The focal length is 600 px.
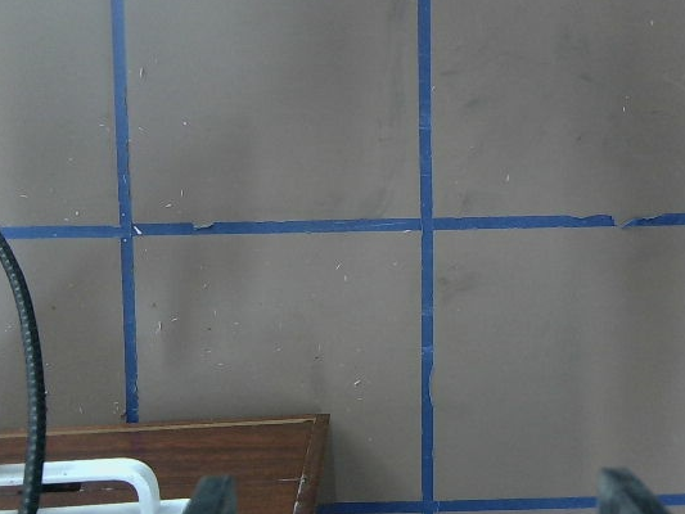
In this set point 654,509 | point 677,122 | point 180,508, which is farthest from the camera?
point 677,122

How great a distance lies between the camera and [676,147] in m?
0.47

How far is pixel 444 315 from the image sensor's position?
1.601 ft

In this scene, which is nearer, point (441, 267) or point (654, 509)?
point (654, 509)

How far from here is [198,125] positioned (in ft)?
1.59

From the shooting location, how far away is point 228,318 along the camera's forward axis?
0.49 meters

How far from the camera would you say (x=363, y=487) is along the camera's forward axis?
49.7cm

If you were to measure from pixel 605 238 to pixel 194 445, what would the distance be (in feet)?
1.20

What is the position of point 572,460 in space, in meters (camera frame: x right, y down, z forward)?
(0.194, 0.172, 0.492)

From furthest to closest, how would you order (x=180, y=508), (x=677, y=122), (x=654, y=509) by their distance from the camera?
(x=677, y=122)
(x=180, y=508)
(x=654, y=509)

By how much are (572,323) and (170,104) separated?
14.63 inches

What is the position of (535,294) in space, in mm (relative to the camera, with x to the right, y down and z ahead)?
(159, 31, 485)

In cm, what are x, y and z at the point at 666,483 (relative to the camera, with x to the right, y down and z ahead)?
(27.5, 19.3, 49.0)

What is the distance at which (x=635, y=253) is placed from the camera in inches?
18.94

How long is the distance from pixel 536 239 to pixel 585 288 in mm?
58

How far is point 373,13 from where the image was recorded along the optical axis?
0.48m

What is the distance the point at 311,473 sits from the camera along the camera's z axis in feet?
1.28

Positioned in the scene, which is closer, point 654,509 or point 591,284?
point 654,509

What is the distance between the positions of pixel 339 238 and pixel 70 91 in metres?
0.24

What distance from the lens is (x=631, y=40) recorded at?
472 mm

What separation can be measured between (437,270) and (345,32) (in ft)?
0.67

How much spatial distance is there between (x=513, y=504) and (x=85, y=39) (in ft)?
1.69

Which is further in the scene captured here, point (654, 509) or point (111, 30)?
point (111, 30)
